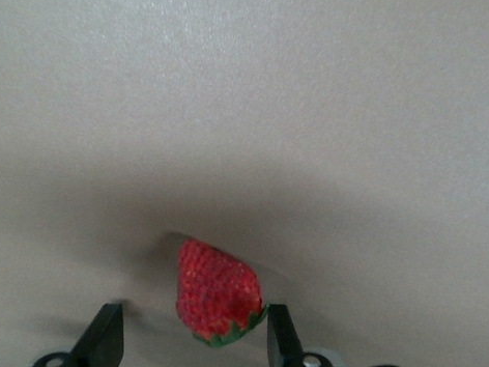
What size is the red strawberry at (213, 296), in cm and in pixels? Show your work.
Physical size: about 3.3 cm
Edge pixels: (179, 279), (260, 320)
Size in pixels = sqrt((260 - 179)^2 + (320 - 279)^2) = 91 px
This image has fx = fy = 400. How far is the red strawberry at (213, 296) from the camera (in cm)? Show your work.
Distance from the camera = focal length * physical size / size in pixels = 400 * 3.3 / 91 = 14.5 cm
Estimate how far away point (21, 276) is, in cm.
15.4
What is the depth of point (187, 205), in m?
0.153
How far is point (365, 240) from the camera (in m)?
0.159
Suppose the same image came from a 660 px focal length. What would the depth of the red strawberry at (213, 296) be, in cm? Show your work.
Distance from the camera = focal length * physical size / size in pixels = 660 * 3.3 / 91 = 23.9 cm
